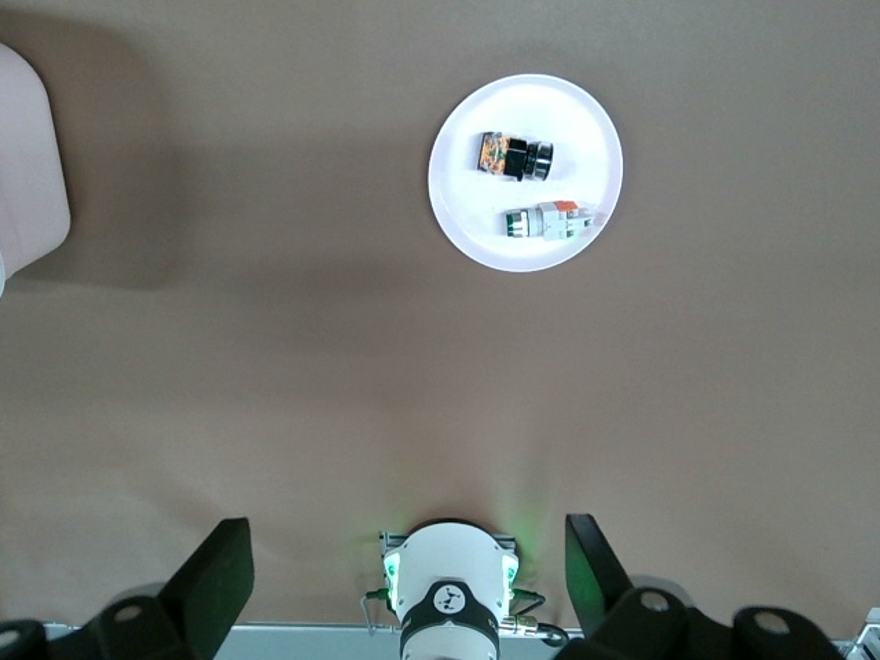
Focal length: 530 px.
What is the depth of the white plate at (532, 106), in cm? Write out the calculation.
Real size ≈ 18.3 cm
Edges: (525, 74), (525, 271)
Size in the image = 271 − 74 = 197 px
Distance from the camera = focal length × real size ÷ size in the image = 530 × 18.3 ÷ 197 = 49.2 cm
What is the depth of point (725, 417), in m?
0.636
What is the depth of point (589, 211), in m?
0.520
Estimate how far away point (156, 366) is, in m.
0.624
